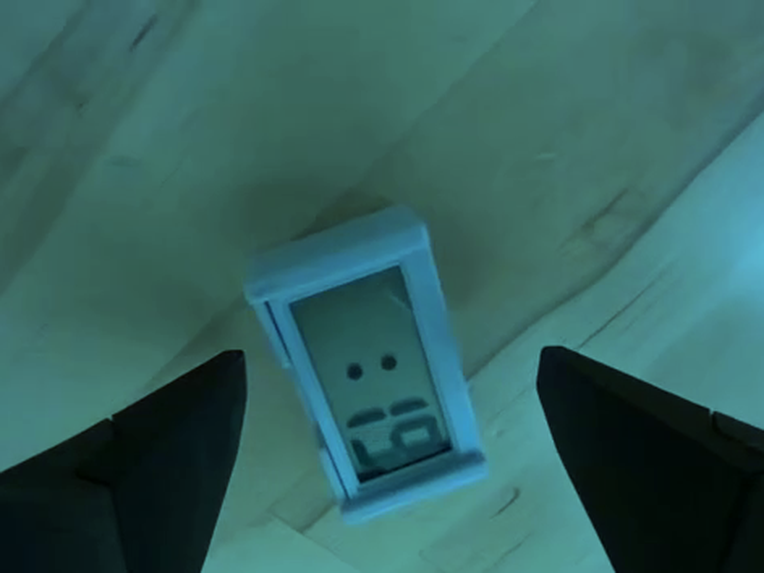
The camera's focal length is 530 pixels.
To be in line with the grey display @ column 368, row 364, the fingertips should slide 0.8 cm to the left.
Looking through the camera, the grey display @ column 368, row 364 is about 10.4 cm away.
